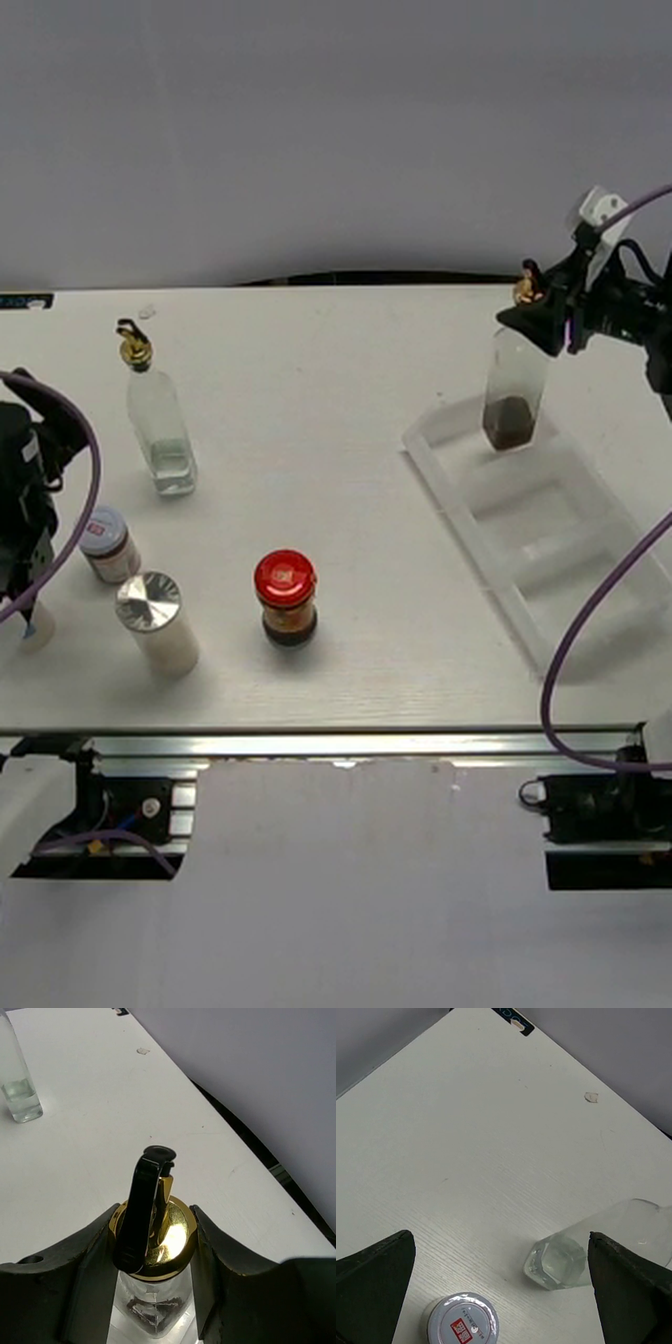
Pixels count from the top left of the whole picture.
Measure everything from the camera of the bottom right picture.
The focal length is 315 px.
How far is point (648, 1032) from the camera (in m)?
0.488
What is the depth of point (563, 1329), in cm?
39.7
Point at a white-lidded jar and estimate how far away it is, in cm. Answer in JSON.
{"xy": [463, 1329], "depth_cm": 26.7}
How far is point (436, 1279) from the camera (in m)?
0.363
